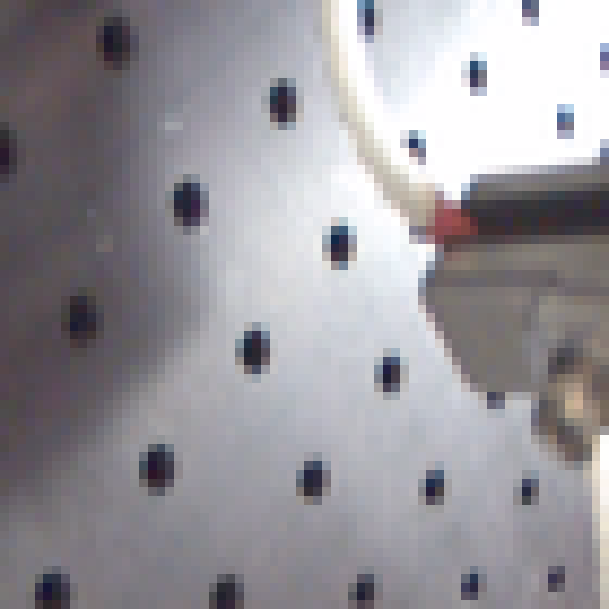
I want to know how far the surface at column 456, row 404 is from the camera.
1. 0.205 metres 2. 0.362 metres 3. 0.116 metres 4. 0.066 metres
1.
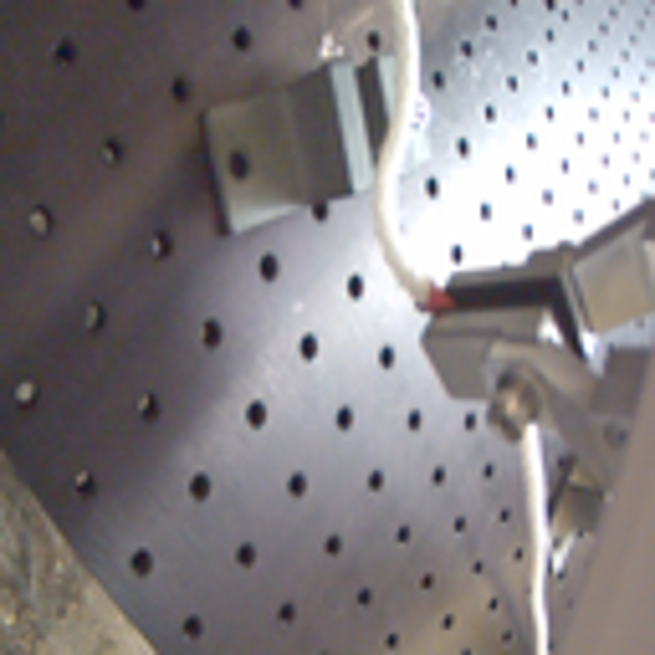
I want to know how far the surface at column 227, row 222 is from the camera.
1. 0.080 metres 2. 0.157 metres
2.
